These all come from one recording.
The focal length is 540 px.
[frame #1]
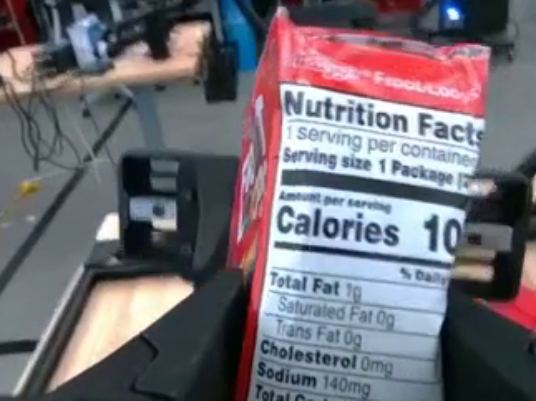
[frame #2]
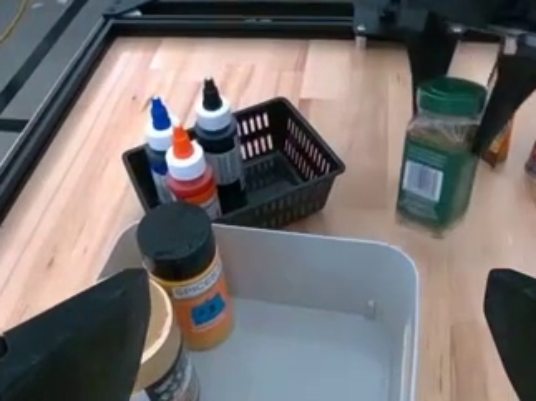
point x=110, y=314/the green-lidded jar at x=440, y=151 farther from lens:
the green-lidded jar at x=440, y=151
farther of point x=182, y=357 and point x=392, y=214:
point x=392, y=214
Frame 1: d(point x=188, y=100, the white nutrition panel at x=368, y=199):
3.94m
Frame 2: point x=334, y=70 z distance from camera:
0.60m
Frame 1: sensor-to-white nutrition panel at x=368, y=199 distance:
0.08m
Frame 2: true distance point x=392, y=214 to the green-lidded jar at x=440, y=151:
0.10m
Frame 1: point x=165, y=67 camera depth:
1.95m
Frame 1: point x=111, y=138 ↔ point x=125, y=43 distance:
1.60m
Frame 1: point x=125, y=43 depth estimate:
1.95m
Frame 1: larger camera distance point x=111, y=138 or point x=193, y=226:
point x=111, y=138
